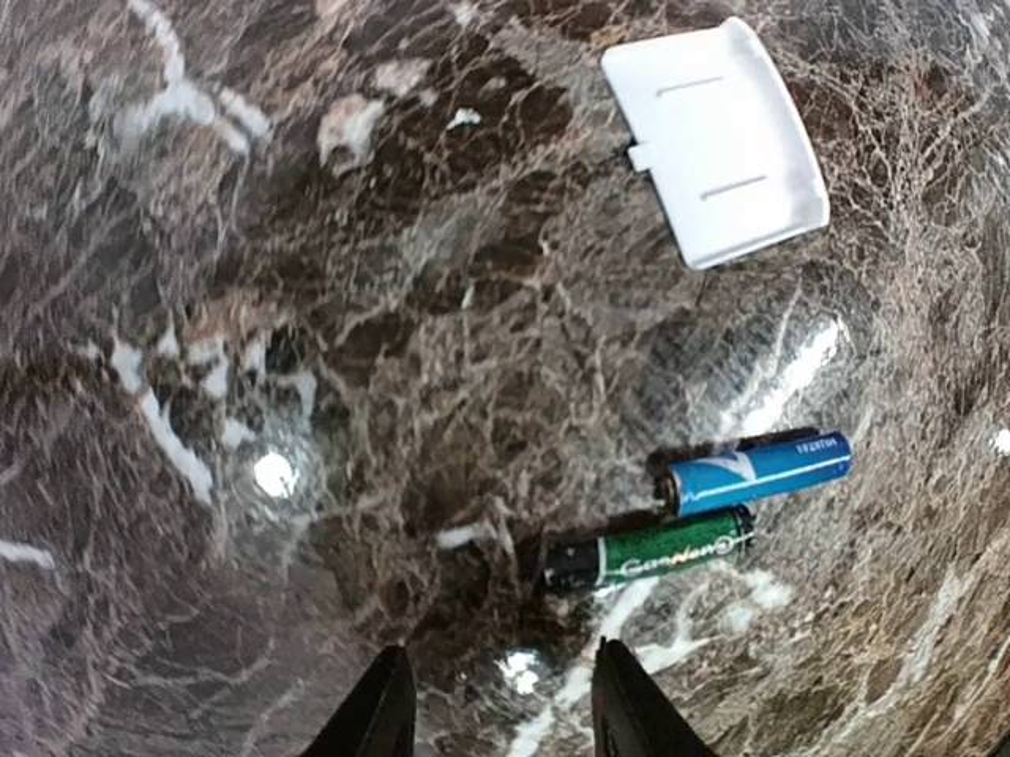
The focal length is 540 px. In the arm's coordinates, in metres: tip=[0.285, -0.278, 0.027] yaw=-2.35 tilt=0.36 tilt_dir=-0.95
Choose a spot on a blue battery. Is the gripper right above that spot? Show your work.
Blue battery: at (706, 484)
Going straight down, the gripper lands at: (500, 633)
Offset right in the image ≈ 0.038 m
Offset up in the image ≈ 0.034 m
Image right, in the arm's axes = (cos(yaw), sin(yaw)) = (cos(-2.35), sin(-2.35)) = (-0.703, -0.711)
Image up, in the arm's axes = (-sin(yaw), cos(yaw)) = (0.711, -0.703)
Move = offset right · image right + offset up · image up = 0.038 · (-0.703, -0.711) + 0.034 · (0.711, -0.703) = (-0.003, -0.051) m
New position = tip + move = (0.285, -0.278) + (-0.003, -0.051) = (0.282, -0.329) m
Length of the move = √((-0.003)² + (-0.051)²) = 0.051 m
Lined up (within 0.02 m)? 0.051 ≥ 0.02, so no
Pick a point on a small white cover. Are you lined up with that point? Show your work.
Small white cover: at (723, 149)
Going straight down, the gripper lands at: (500, 633)
Offset right in the image ≈ 0.047 m
Offset up in the image ≈ 0.100 m
Image right, in the arm's axes = (cos(yaw), sin(yaw)) = (cos(-2.35), sin(-2.35)) = (-0.703, -0.711)
Image up, in the arm's axes = (-sin(yaw), cos(yaw)) = (0.711, -0.703)
Move = offset right · image right + offset up · image up = 0.047 · (-0.703, -0.711) + 0.100 · (0.711, -0.703) = (0.038, -0.104) m
New position = tip + move = (0.285, -0.278) + (0.038, -0.104) = (0.323, -0.382) m
Length of the move = √(0.038² + (-0.104)²) = 0.111 m
Lined up (within 0.02 m)? 0.111 ≥ 0.02, so no
